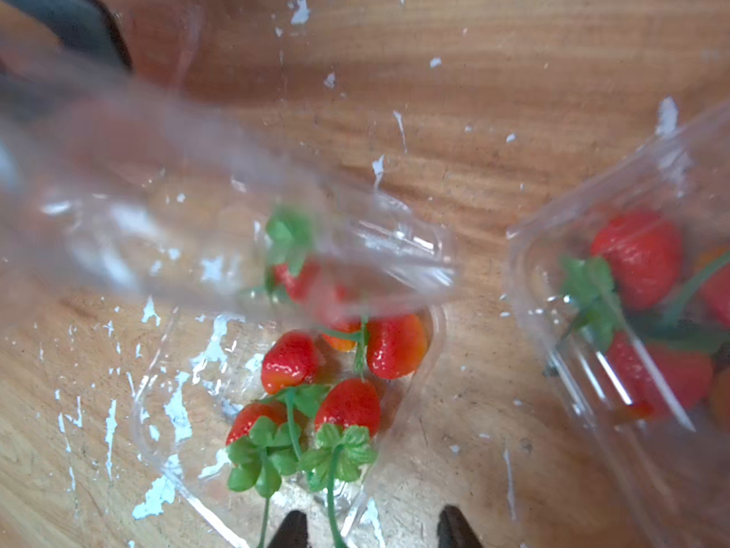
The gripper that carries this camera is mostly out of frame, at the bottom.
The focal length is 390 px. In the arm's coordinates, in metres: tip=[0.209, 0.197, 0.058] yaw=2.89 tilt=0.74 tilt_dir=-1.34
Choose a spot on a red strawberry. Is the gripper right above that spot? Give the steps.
Red strawberry: pixel (638, 241)
Spot straight below the gripper: (429, 487)
Gap right in the picture: about 0.070 m
Gap up in the picture: about 0.076 m
Picture right, in the arm's axes = (cos(yaw), sin(yaw)) = (cos(2.89), sin(2.89)) = (-0.969, 0.249)
Picture up, in the arm's axes = (-sin(yaw), cos(yaw)) = (-0.249, -0.969)
Move = gap right * picture right + gap up * picture up = 0.070 * (-0.969, 0.249) + 0.076 * (-0.249, -0.969) = (-0.087, -0.056) m
Goal = tip + move = (0.209, 0.197) + (-0.087, -0.056) = (0.122, 0.141) m
Distance to move = sqrt((-0.087)^2 + (-0.056)^2) = 0.103 m
Lined up (within 0.02 m)? 0.103 >= 0.02, so no
